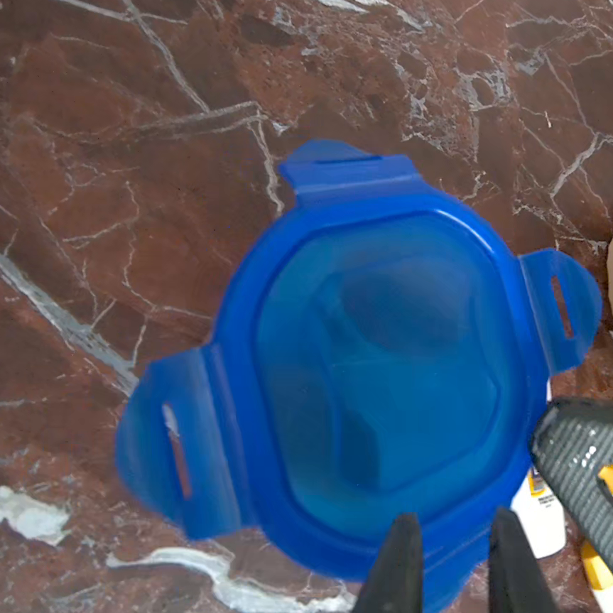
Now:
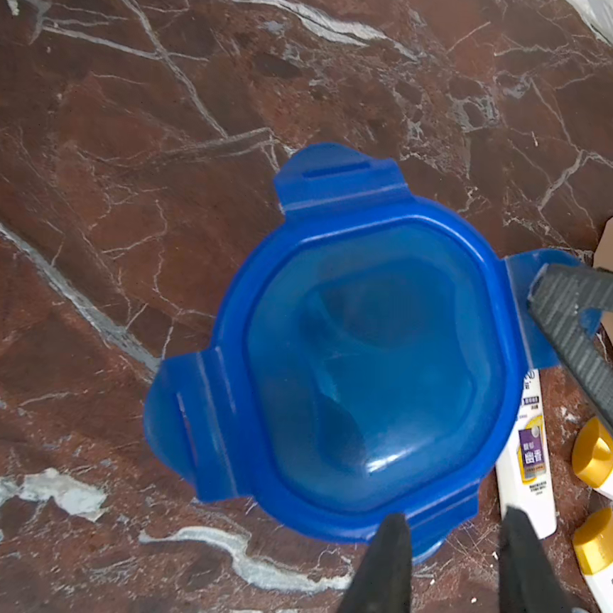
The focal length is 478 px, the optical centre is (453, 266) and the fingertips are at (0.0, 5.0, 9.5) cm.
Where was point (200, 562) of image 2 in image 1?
[176, 587]
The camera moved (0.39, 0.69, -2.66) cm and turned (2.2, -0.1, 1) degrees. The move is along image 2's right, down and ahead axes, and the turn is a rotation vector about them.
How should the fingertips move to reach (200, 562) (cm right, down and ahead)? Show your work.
Same point in image 1: (176, 587)
Lens distortion: small
Corrected for the turn = (176, 587) rotated by (-2.2, 0.1, -1) degrees = (175, 619)
Shift in y = 619 − 562 = 57 px
Pixels from centre = 619 − 266 = 353 px
Depth = (focal length × move down − pixels from centre × move ahead) ÷ shift = (478 × 0.69 − 353 × (-2.66)) ÷ 57 = (329.82 − (-938.98)) ÷ 57 = 1268.8 ÷ 57 = 22.3 cm
Right of the camera ≈ -11.8 cm
Down from the camera ≈ 13.0 cm
Offset = (right, down, depth) − fingertips = (-11.8, 13.0, 22.3) − (0.0, 5.0, 9.5) = (-11.8, 8.0, 12.8) cm
If I closed now, would that point be between the fingertips? no
